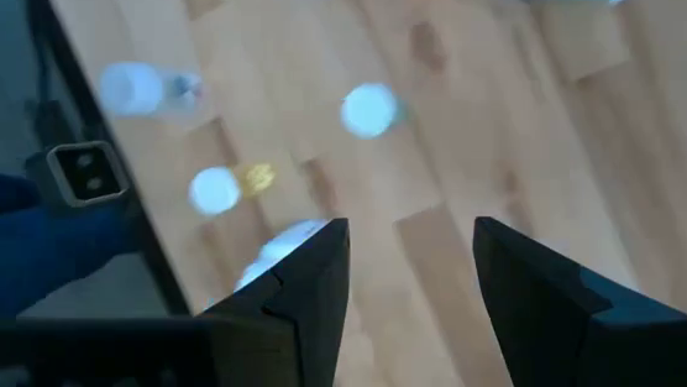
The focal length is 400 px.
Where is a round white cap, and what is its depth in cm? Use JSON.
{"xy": [131, 83], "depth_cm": 23.7}
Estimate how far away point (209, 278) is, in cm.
31.5
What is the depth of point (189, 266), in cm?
31.7
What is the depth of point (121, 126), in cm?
31.3
